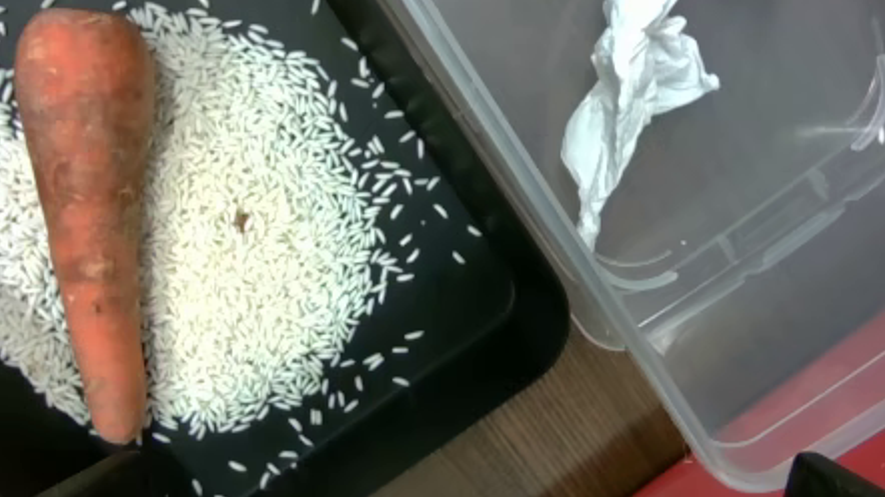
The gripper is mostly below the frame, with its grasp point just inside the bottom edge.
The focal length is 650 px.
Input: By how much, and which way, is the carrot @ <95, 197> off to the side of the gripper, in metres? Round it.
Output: 0.12m to the left
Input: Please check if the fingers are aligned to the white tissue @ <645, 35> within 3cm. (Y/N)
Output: N
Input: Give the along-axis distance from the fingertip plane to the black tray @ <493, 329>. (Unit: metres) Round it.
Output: about 0.15m
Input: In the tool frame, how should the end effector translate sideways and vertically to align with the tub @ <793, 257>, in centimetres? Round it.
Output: 14cm to the right and 5cm down
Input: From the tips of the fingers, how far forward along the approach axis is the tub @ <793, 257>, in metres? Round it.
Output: about 0.17m
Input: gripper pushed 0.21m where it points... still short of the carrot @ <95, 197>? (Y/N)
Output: N
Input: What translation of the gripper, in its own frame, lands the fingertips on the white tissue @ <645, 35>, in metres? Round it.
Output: 0.05m to the right, 0.05m up and 0.14m forward
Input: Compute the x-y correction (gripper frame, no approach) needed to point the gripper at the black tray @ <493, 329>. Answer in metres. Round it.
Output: 0.01m to the right and 0.07m down
